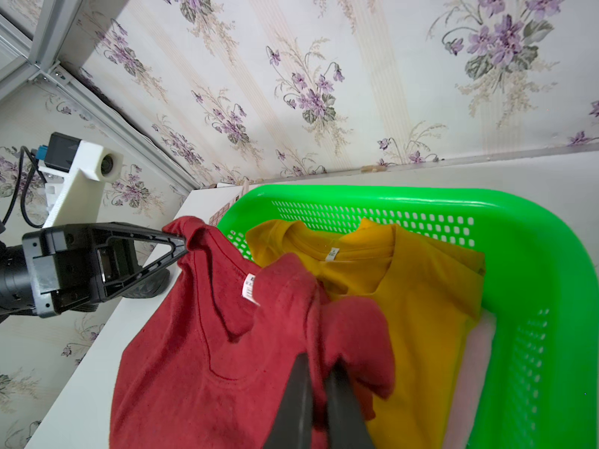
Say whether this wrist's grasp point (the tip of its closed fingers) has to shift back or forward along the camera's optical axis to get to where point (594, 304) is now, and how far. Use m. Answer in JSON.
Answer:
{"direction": "forward", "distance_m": 0.027}

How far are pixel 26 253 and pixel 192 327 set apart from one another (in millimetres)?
136

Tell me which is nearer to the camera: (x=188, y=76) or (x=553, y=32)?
(x=553, y=32)

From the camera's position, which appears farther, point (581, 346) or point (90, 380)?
point (90, 380)

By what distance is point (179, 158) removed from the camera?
719 mm

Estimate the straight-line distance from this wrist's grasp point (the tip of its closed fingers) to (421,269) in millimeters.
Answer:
157

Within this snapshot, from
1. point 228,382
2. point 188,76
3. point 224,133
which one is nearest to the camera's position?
point 228,382

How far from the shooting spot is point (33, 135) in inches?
21.84

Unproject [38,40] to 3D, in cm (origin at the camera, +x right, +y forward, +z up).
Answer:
(-45.7, 46.5, 30.0)

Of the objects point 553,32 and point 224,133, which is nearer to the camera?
point 553,32

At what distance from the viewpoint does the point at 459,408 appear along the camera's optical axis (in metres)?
0.19

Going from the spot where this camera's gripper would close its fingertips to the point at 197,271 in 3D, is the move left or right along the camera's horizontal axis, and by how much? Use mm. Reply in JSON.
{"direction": "left", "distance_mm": 98}

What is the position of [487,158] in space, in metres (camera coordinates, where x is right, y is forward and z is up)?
(0.243, 0.311, 0.080)

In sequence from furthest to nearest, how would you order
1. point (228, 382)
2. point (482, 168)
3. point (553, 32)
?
point (482, 168)
point (553, 32)
point (228, 382)

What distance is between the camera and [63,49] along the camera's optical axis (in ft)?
1.79

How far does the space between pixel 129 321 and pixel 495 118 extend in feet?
2.34

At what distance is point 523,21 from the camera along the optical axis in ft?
0.74

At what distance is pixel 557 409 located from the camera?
113 mm

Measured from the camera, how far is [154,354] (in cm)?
22.2

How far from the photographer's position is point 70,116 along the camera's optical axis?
1.944ft

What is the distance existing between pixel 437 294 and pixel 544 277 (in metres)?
0.07

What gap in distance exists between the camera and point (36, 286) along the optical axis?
0.689ft

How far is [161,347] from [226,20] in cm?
38.7

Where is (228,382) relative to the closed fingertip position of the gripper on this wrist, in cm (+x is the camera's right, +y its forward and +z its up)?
(-5.4, 8.0, -5.0)

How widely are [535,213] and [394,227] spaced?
0.10 metres

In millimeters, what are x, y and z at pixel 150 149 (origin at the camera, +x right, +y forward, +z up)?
(-397, 694, 188)

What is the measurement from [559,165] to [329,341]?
328mm
